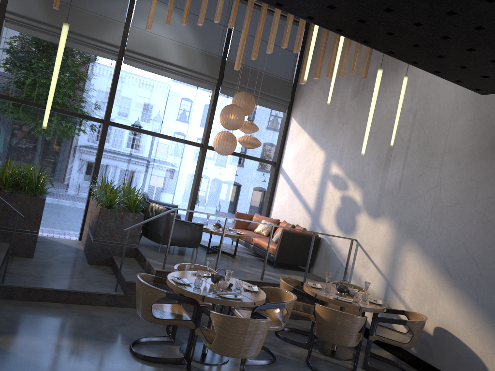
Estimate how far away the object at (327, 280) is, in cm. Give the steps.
Edges: (328, 271), (327, 290)
True size ≈ 25.2 cm
Size in the image = √((328 − 327)² + (290 − 271)²) = 19 px
Focal length ≈ 430 px
Distance = focal length × true size ÷ size in the image = 430 × 25.2 ÷ 19 = 570.3 cm
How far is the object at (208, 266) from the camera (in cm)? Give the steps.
Edges: (209, 257), (206, 279)
True size ≈ 25.5 cm
Size in the image = √((209 − 206)² + (279 − 257)²) = 22 px
Distance = focal length × true size ÷ size in the image = 430 × 25.5 ÷ 22 = 498.4 cm
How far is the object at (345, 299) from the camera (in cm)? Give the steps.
Edges: (333, 296), (353, 301)
True size ≈ 25.7 cm
Size in the image = √((353 − 333)² + (301 − 296)²) = 21 px
Distance = focal length × true size ÷ size in the image = 430 × 25.7 ÷ 21 = 526.2 cm
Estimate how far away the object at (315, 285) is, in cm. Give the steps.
Edges: (308, 284), (321, 286)
True size ≈ 17.9 cm
Size in the image = √((321 − 308)² + (286 − 284)²) = 13 px
Distance = focal length × true size ÷ size in the image = 430 × 17.9 ÷ 13 = 592.1 cm
